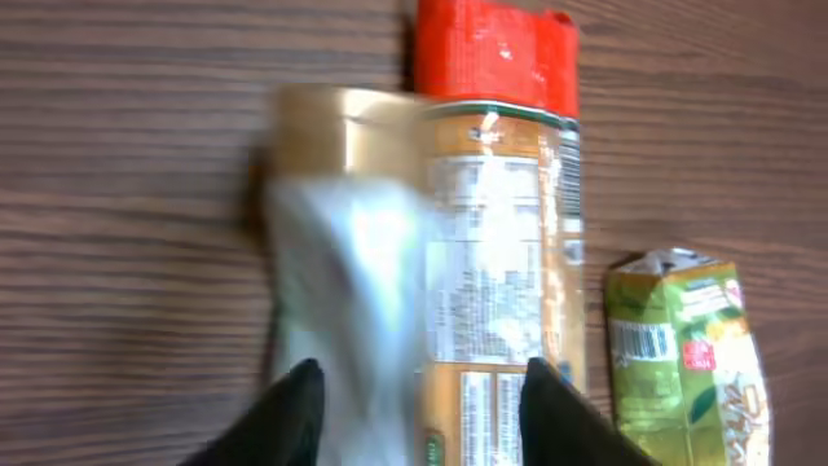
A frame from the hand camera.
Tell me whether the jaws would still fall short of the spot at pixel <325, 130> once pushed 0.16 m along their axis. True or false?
false
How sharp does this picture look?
Rather blurry, especially up close
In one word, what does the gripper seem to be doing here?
Grasping
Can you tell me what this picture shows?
Dark gripper fingertips are at the bottom edge, over a brown wood-grain surface holding a red-topped container with a printed label, a blurry pale item beside it and a small green carton.
